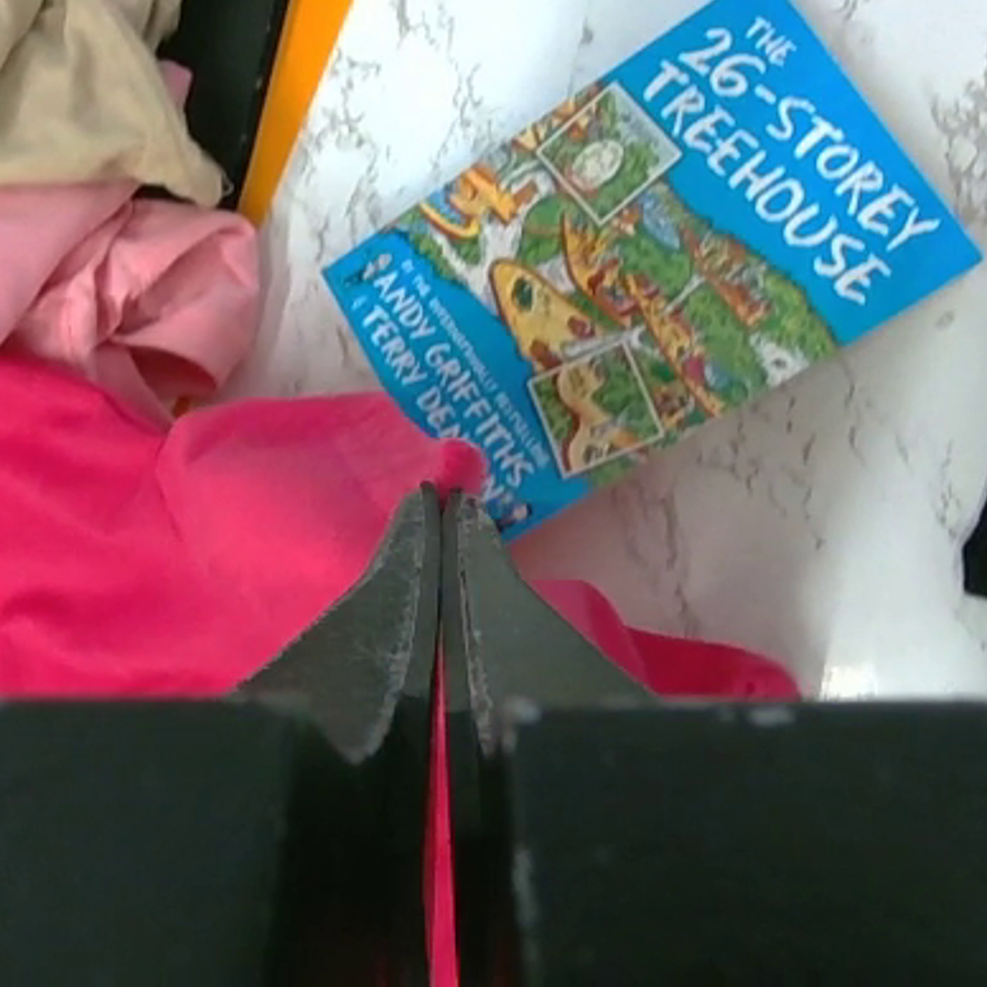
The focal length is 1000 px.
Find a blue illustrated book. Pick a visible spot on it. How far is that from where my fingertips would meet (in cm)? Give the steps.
Where the fingertips would meet: at (442, 518), depth: about 14.9 cm
Blue illustrated book: at (710, 217), depth: about 34.8 cm
Forward = object depth - fingertip depth = 34.8 - 14.9 = 19.9 cm
Right of the fingertips: about 9.1 cm
Down from the fingertips: about -7.7 cm
Distance = sqrt(forward^2 + right^2 + down^2) = sqrt(19.9^2 + 9.1^2 + (-7.7)^2) = 23.2 cm
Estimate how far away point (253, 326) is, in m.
0.410
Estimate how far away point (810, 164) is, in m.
0.339
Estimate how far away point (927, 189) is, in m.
0.325
